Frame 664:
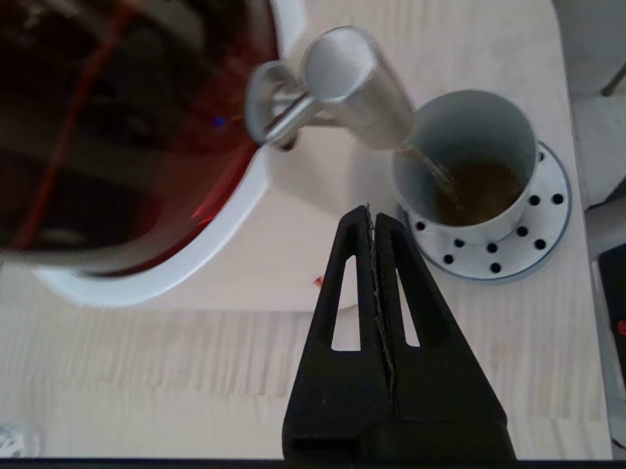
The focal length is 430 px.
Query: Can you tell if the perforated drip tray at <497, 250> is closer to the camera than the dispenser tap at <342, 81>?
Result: No
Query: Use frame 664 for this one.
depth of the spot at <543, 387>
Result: 31.6 cm
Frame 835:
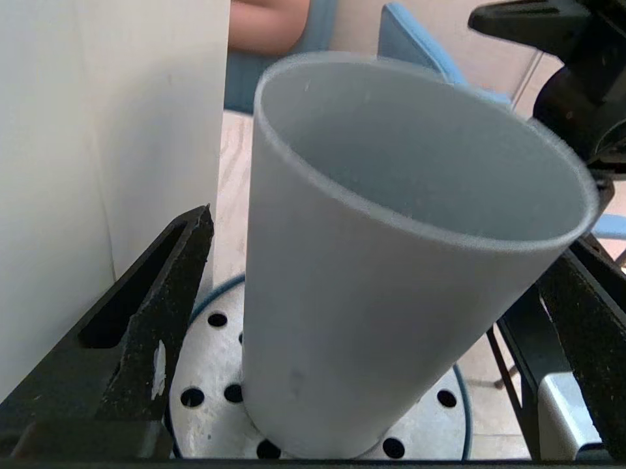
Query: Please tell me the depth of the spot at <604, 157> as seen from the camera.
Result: 31.8 cm
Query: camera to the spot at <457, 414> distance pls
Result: 16.8 cm
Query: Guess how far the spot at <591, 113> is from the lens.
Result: 30.5 cm
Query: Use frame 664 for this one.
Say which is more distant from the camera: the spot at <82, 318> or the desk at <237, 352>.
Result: The spot at <82, 318>
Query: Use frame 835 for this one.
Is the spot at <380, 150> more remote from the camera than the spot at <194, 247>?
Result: Yes
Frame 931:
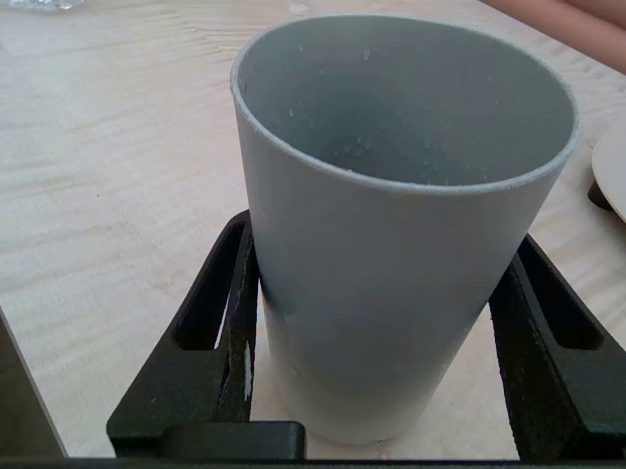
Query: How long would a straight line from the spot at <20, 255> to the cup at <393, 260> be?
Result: 17.8 cm
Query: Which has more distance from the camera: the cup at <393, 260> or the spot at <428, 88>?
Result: The spot at <428, 88>
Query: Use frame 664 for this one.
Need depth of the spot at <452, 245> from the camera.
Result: 32.4 cm
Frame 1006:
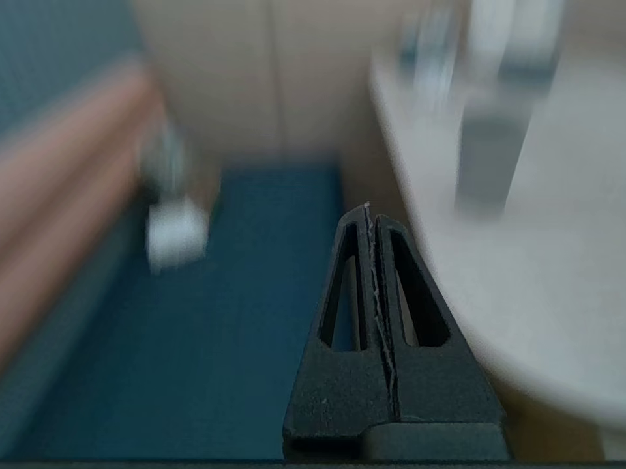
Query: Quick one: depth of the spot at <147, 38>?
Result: 116.1 cm
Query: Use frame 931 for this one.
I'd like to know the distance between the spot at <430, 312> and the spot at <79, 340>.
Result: 14.1 cm
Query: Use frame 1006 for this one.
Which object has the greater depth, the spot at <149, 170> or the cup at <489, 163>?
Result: The spot at <149, 170>
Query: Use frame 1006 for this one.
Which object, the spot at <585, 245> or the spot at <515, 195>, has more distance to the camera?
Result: The spot at <515, 195>
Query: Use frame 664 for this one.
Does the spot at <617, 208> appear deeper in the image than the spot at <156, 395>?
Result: Yes
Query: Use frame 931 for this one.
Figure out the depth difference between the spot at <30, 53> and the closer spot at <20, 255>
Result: 11.0 cm
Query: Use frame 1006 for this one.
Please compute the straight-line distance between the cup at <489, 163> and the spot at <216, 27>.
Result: 94.0 cm
